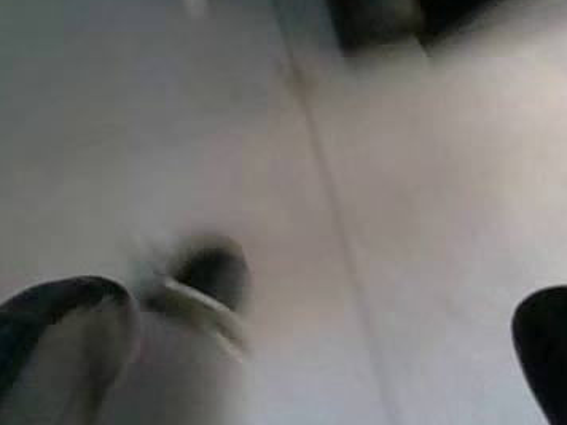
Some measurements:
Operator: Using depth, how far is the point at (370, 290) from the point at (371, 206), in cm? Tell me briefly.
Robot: They're about 8.3 cm apart.
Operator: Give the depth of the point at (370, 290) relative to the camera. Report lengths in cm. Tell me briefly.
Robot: 63.5 cm or so.
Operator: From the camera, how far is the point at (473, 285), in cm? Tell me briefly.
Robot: Maybe 64.6 cm.
